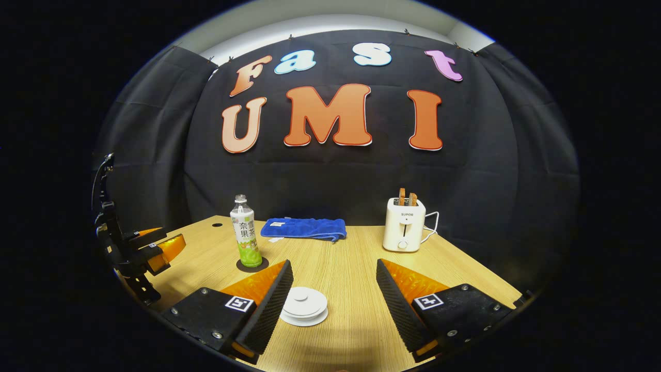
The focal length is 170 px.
The folded blue towel at (303, 228): how much farther than the wooden table at (341, 258)? I need it in m. Round it. Digits only. Answer: 0.19
In this picture, how far from the camera is the surface at (454, 278)? I need it in m. Round it. Digits only. Answer: 0.27
Camera-to-surface at (435, 121) range? I need it in m. Round it. Digits only. Answer: 0.58
Does the white toaster at (404, 230) appear closer to the camera than the bottle at (245, 237) in this picture? True or false? Answer: False
I'd like the distance from the camera to the lidded teacup at (304, 305). I need it in m. Round it. Digits only. Answer: 0.19
Camera-to-surface at (297, 309) range? I need it in m. Round it. Digits only. Answer: 0.18
Which is farther from the spot the photo was taken from, the surface at (198, 174) or the surface at (346, 127)? Answer: surface at (198, 174)
What's the distance from my viewpoint to the surface at (341, 102)? I need it in m. Round it. Digits only. Answer: 0.62
